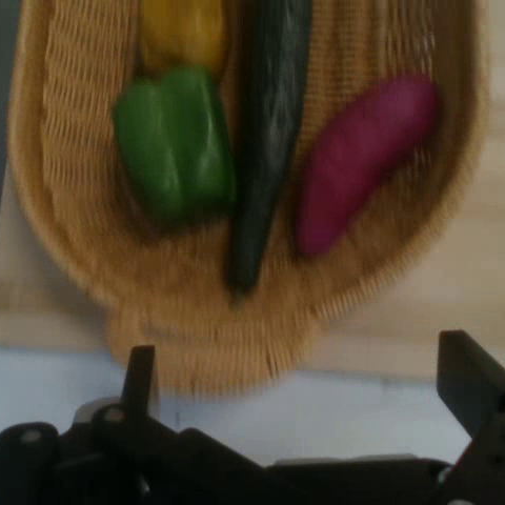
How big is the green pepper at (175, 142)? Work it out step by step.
Physical size ≈ 8.2 cm
Opposite edges: (159, 82), (196, 219)
Apparent size = √((196 - 159)² + (219 - 82)²) = 142 px
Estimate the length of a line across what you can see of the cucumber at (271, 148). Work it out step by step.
Physical size ≈ 3.0 cm
Opposite edges: (242, 144), (293, 151)
Apparent size = √((293 - 242)² + (151 - 144)²) = 51 px
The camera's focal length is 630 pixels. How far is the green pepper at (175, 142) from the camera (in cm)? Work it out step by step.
Distance from the camera = focal length · physical size / apparent size = 630 · 8.2 / 142 = 36.4 cm
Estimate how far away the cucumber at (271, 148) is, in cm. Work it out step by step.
Distance from the camera = focal length · physical size / apparent size = 630 · 3.0 / 51 = 37.1 cm
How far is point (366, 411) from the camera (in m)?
0.383
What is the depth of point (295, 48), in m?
0.373
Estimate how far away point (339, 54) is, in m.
0.404
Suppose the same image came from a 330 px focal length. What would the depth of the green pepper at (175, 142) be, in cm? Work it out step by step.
Distance from the camera = focal length · physical size / apparent size = 330 · 8.2 / 142 = 19.1 cm
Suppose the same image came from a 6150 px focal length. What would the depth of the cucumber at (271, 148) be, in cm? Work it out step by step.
Distance from the camera = focal length · physical size / apparent size = 6150 · 3.0 / 51 = 361.8 cm
